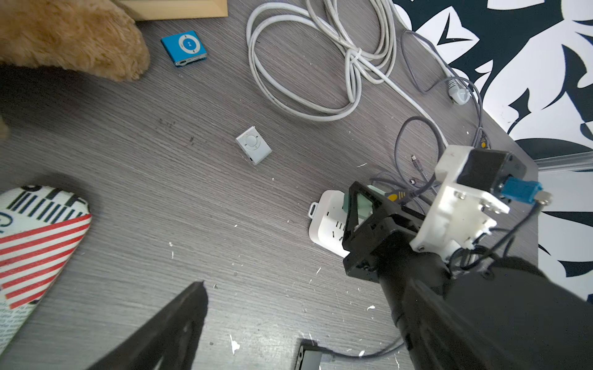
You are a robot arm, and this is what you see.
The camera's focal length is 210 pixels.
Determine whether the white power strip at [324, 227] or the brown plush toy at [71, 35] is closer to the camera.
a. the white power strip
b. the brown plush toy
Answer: b.
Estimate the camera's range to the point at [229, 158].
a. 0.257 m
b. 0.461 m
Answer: a.
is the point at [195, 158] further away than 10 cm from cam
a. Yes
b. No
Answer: a.
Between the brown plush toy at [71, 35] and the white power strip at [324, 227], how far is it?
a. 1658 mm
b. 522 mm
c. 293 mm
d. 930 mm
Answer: c.
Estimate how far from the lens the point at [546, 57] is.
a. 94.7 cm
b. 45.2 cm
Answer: b.
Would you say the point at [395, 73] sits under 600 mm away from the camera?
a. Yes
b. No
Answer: a.
